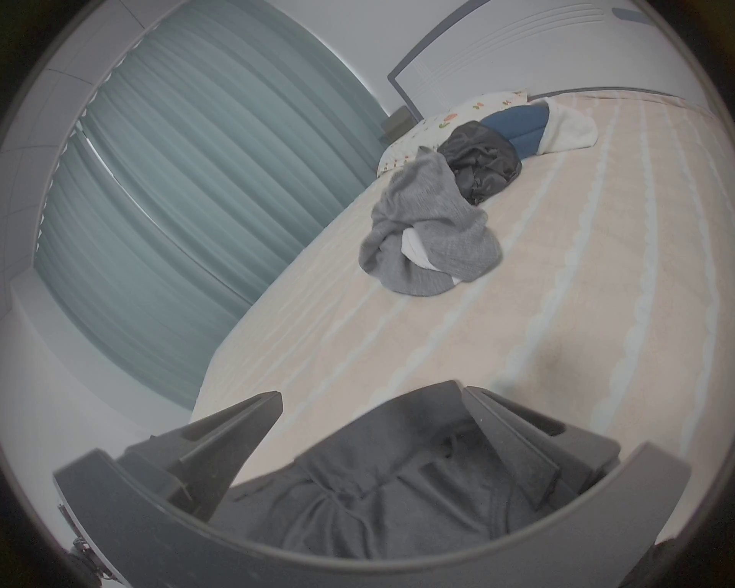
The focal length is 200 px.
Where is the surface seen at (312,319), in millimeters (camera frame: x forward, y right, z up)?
(393, -109, -51)

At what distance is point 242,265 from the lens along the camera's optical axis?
1244 millimetres

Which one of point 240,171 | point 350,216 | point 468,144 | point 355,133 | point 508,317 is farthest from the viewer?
point 355,133

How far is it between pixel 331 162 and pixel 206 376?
152.1 centimetres

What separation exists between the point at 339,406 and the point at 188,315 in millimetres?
1692

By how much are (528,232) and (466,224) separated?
83mm

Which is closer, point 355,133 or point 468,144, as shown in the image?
point 468,144

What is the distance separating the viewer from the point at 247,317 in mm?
965

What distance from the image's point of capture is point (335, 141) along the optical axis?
111.6 cm

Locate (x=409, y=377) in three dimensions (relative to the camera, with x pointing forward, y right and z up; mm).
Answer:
(180, 40, -79)

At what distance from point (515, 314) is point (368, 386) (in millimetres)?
161

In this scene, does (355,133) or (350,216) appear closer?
(350,216)

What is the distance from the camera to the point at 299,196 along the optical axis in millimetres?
1194

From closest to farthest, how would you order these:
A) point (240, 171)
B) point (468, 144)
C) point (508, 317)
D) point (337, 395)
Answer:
point (508, 317) < point (337, 395) < point (468, 144) < point (240, 171)

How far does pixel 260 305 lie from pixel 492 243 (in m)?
0.948

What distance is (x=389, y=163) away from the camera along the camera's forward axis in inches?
34.72

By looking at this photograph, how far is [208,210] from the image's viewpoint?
3.339ft

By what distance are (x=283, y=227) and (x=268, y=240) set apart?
0.437 feet

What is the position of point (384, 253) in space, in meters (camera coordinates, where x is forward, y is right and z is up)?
(0.303, 0.027, 0.063)

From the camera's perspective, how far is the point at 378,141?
3.962ft

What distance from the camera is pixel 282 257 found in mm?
1317

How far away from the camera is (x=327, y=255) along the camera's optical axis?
620 millimetres

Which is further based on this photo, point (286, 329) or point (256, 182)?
point (256, 182)
